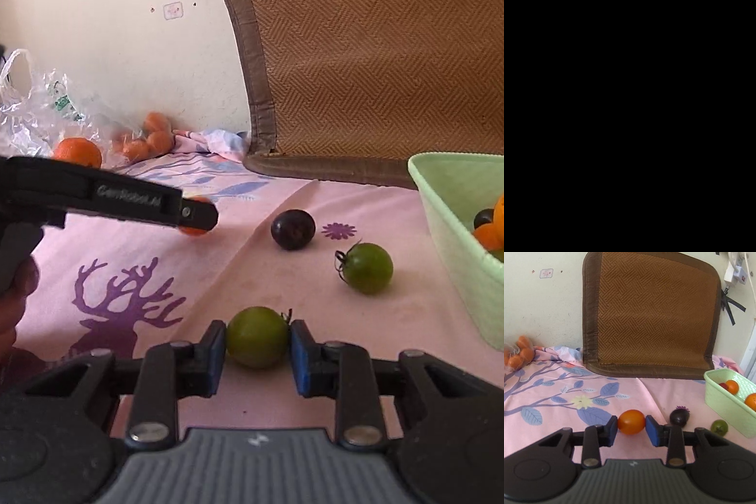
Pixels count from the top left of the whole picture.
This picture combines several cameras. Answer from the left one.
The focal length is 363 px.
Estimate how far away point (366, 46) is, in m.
0.356
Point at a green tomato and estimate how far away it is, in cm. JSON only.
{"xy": [257, 337], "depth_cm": 13.4}
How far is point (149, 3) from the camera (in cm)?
44.8
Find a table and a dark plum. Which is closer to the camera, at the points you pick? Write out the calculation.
Table: pixel (409, 324), depth ≈ 17.0 cm
Dark plum: pixel (294, 229), depth ≈ 23.8 cm
Depths: 17.0 < 23.8
Closer to the camera: table
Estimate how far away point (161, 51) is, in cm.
48.8
